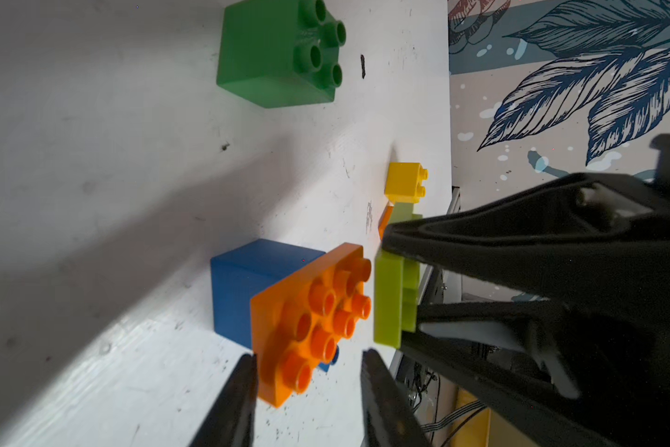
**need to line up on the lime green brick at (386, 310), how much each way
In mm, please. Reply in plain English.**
The planar move that aligns the end effector with the lime green brick at (386, 310) is 27 mm to the right and 5 mm up.

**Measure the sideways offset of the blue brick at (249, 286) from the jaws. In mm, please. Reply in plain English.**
The left/right displacement of the blue brick at (249, 286) relative to the tool tip is 23 mm to the left.

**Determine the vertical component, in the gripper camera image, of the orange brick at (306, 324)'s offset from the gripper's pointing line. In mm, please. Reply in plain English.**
The vertical component of the orange brick at (306, 324)'s offset from the gripper axis, in the wrist image, is 2 mm up.

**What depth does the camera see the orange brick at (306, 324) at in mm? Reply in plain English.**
The orange brick at (306, 324) is at a depth of 105 mm.

